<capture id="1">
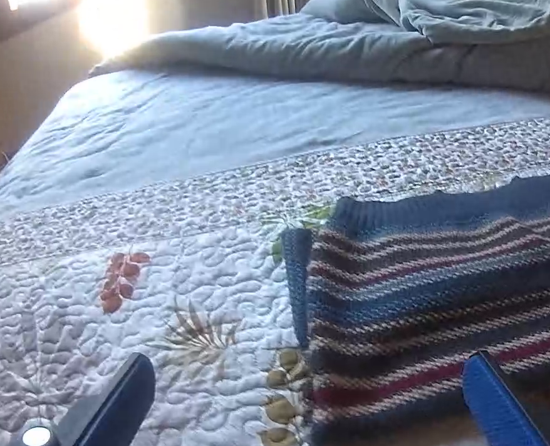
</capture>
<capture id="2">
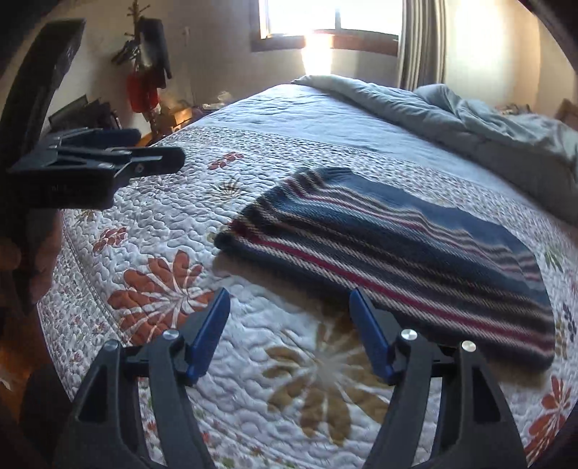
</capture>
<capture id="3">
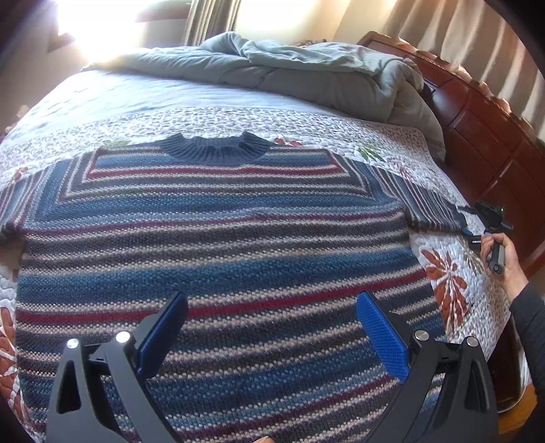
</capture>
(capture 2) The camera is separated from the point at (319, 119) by 75.9 centimetres.
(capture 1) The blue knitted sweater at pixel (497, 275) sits 28.3 centimetres from the camera.
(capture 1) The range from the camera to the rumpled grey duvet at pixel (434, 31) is 73.7 centimetres.
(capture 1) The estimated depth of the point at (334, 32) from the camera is 91.5 centimetres.
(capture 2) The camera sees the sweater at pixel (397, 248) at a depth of 24.0 centimetres.
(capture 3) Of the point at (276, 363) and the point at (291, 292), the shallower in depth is the point at (276, 363).
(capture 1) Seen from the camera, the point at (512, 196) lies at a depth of 40.7 centimetres.
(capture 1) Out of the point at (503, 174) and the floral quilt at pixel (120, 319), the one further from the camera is the point at (503, 174).
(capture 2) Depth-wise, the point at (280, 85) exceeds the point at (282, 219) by 90.4 centimetres.
